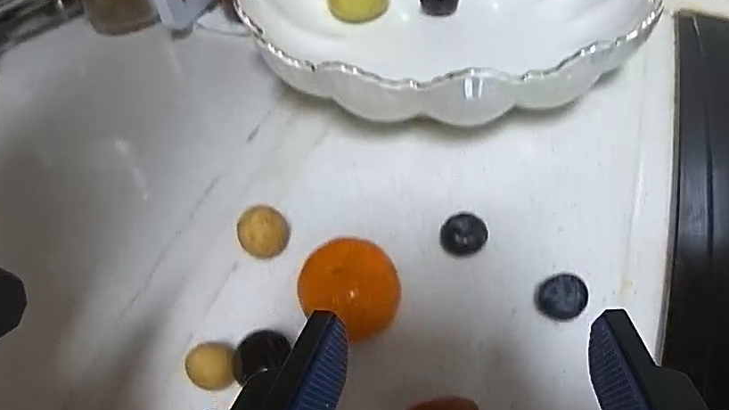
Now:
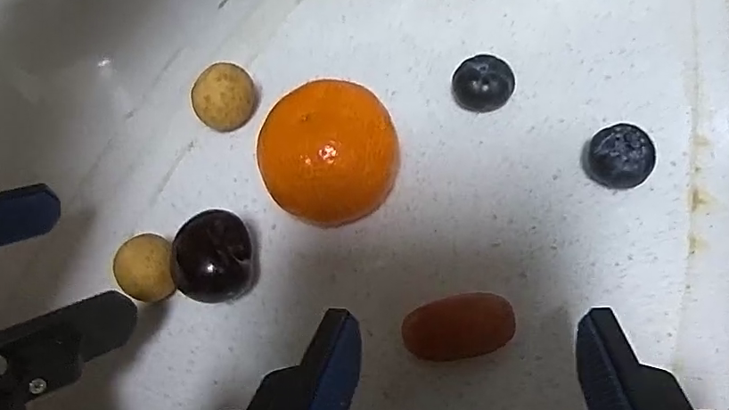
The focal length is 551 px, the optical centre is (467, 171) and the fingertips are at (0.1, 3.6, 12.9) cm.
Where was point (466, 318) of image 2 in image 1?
out of view
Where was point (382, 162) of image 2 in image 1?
[389, 303]
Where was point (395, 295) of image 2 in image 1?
[397, 395]
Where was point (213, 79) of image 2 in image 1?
[256, 221]
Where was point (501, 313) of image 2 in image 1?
out of view
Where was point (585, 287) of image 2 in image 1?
[530, 392]
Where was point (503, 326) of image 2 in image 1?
out of view
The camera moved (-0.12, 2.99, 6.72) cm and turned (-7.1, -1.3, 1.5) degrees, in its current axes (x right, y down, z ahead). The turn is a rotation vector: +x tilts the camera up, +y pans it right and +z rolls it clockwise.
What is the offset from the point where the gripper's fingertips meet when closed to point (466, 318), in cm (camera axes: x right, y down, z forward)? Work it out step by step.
Same point in image 1: out of view, so can't triangulate
Depth: about 13.8 cm
Right of the camera = (x - centre x) * depth / focal length = (466 - 467) * 13.8 / 551 = 0.0 cm
Down from the camera = (y - centre y) * depth / focal length = (318 - 171) * 13.8 / 551 = 3.7 cm
Offset = (right, down, depth) - fingertips = (0.0, 3.7, 13.8) - (0.1, 3.6, 12.9) = (-0.1, 0.1, 0.9) cm
Would the fingertips close on that exact spot? maybe
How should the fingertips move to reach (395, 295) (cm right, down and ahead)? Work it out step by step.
Same point in image 1: (397, 395)
Lens distortion: too large to triangulate
Depth: about 15.8 cm
Right of the camera = (x - centre x) * depth / focal length = (395 - 467) * 15.8 / 551 = -2.1 cm
Down from the camera = (y - centre y) * depth / focal length = (295 - 171) * 15.8 / 551 = 3.6 cm
Offset = (right, down, depth) - fingertips = (-2.1, 3.6, 15.8) - (0.1, 3.6, 12.9) = (-2.2, 0.0, 2.9) cm
Would the fingertips close on that exact spot? no
